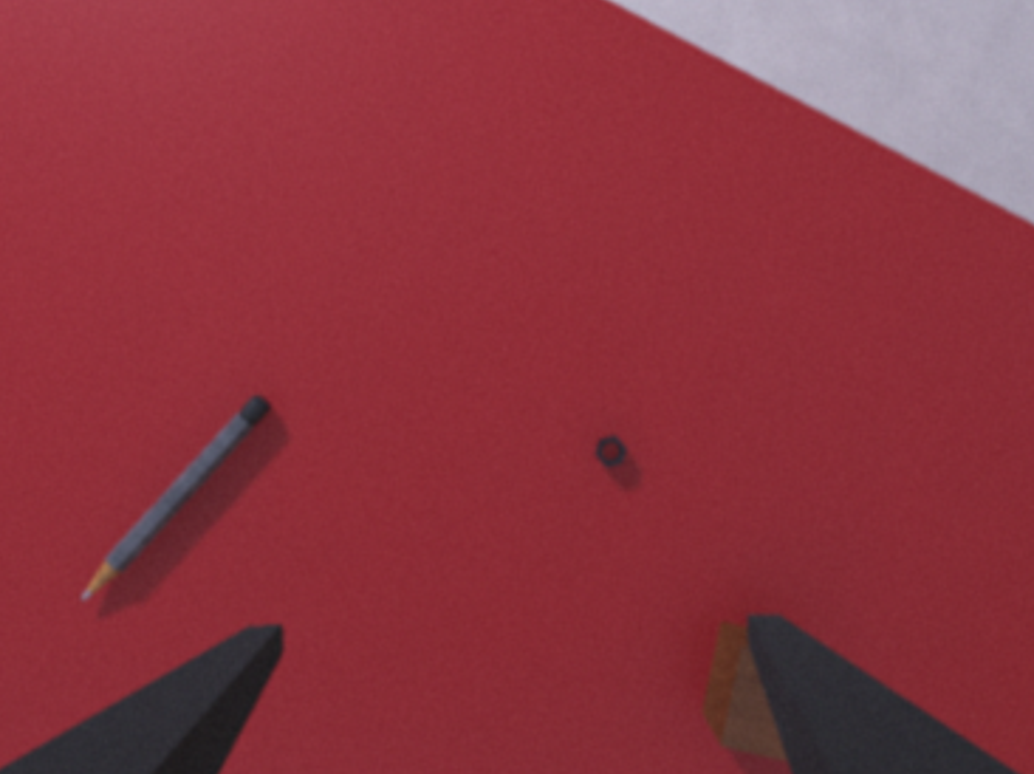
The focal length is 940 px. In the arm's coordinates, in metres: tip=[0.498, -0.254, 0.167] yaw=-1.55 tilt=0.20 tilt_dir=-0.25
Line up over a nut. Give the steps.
Nut: at (617, 456)
Spot straight below the gripper: (518, 502)
Gap right in the picture ≈ 0.034 m
Gap up in the picture ≈ 0.015 m
Picture right, in the arm's axes = (cos(yaw), sin(yaw)) = (cos(-1.55), sin(-1.55)) = (0.021, -1.000)
Picture up, in the arm's axes = (-sin(yaw), cos(yaw)) = (1.000, 0.021)
Move = gap right · picture right + gap up · picture up = 0.034 · (0.021, -1.000) + 0.015 · (1.000, 0.021) = (0.016, -0.034) m
Target = tip + move = (0.498, -0.254) + (0.016, -0.034) = (0.514, -0.288) m
Length of the move = √(0.016² + (-0.034)²) = 0.038 m
Already lined up (within 0.02 m)? 0.038 ≥ 0.02, so no
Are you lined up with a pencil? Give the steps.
Pencil: at (182, 492)
Spot straight below the gripper: (518, 502)
Gap right in the picture ≈ -0.111 m
Gap up in the picture ≈ 0.006 m
Picture right, in the arm's axes = (cos(yaw), sin(yaw)) = (cos(-1.55), sin(-1.55)) = (0.021, -1.000)
Picture up, in the arm's axes = (-sin(yaw), cos(yaw)) = (1.000, 0.021)
Move = gap right · picture right + gap up · picture up = -0.111 · (0.021, -1.000) + 0.006 · (1.000, 0.021) = (0.004, 0.111) m
Target = tip + move = (0.498, -0.254) + (0.004, 0.111) = (0.502, -0.143) m
Length of the move = √(0.004² + 0.111²) = 0.111 m
Lined up (within 0.02 m)? 0.111 ≥ 0.02, so no
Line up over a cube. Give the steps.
Cube: at (738, 699)
Spot straight below the gripper: (518, 502)
Gap right in the picture ≈ 0.067 m
Gap up in the picture ≈ -0.058 m
Picture right, in the arm's axes = (cos(yaw), sin(yaw)) = (cos(-1.55), sin(-1.55)) = (0.021, -1.000)
Picture up, in the arm's axes = (-sin(yaw), cos(yaw)) = (1.000, 0.021)
Move = gap right · picture right + gap up · picture up = 0.067 · (0.021, -1.000) + (-0.058) · (1.000, 0.021) = (-0.057, -0.068) m
Target = tip + move = (0.498, -0.254) + (-0.057, -0.068) = (0.441, -0.322) m
Length of the move = √((-0.057)² + (-0.068)²) = 0.089 m
Already lined up (within 0.02 m)? 0.089 ≥ 0.02, so no
